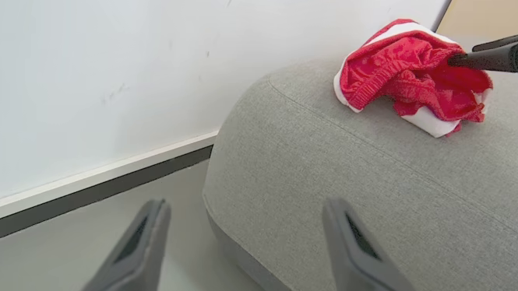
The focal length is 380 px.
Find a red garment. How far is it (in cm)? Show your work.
Pixel: (399, 78)
Edges: (349, 55), (485, 97)
Span in pixels = √((485 - 349)² + (97 - 55)²) = 142 px
Real span ≈ 15.5 cm
Depth = focal length × real span / span in pixels = 380 × 15.5 / 142 = 41.5 cm
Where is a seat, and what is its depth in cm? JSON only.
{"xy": [438, 233], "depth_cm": 36.3}
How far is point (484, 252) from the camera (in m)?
0.344
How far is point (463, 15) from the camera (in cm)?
142.5
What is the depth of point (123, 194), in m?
0.725
